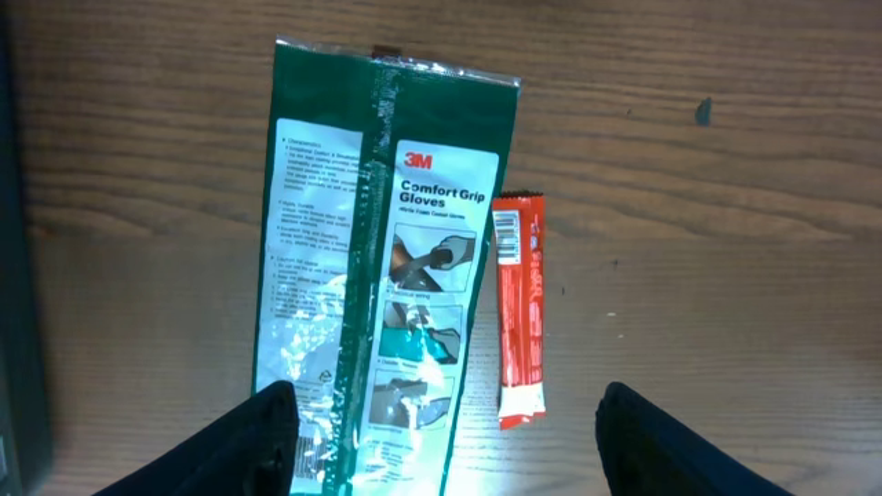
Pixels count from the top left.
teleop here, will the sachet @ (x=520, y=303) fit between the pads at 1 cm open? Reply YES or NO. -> NO
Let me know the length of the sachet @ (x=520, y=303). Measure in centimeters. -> It comes to about 16 cm.
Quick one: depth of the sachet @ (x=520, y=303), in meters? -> Approximately 0.28 m.
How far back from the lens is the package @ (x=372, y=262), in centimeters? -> The camera is 26 cm from the package @ (x=372, y=262).
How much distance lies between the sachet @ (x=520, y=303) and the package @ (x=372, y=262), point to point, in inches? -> Looks like 4 in.
